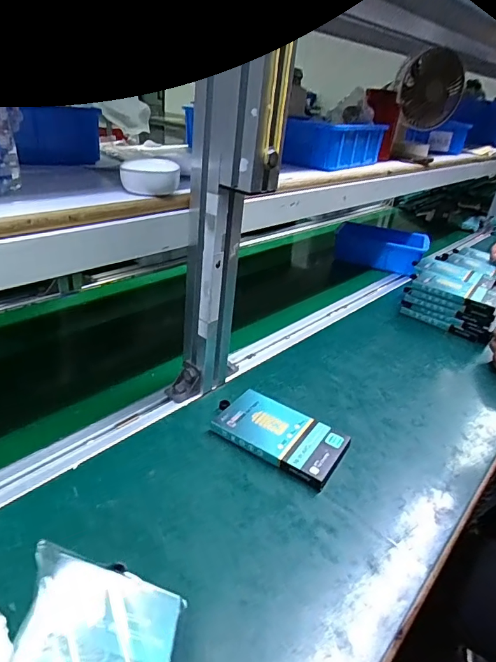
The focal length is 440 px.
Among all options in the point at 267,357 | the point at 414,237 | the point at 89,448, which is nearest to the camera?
the point at 89,448

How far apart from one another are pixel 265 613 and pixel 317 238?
1101 millimetres

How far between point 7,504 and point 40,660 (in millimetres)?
201

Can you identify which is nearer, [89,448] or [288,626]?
[288,626]

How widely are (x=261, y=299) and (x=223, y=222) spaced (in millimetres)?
956

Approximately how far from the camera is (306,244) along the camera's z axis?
1312mm

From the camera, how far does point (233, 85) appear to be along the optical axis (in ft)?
1.22

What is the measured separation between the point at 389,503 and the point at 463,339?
418 mm

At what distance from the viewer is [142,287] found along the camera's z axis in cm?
81.2

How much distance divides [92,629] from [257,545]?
17.0 cm

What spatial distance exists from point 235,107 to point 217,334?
243 mm

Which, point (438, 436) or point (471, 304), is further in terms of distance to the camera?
point (471, 304)

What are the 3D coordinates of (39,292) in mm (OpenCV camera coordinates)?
(-348, -65, 739)

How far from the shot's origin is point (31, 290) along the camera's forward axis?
29.11 inches

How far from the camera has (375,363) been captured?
0.66 metres

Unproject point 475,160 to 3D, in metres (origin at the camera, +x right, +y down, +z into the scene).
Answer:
(0.547, -0.408, 1.063)

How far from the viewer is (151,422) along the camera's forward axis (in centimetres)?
49.5

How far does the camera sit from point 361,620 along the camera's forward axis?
1.083ft

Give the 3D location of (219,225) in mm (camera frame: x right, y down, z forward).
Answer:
(-28, -106, 445)

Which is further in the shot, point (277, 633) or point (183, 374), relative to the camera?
point (183, 374)

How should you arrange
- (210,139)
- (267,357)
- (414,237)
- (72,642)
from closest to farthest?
(72,642), (210,139), (267,357), (414,237)

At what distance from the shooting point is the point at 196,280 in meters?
0.49

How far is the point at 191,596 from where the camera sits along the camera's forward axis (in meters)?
0.33
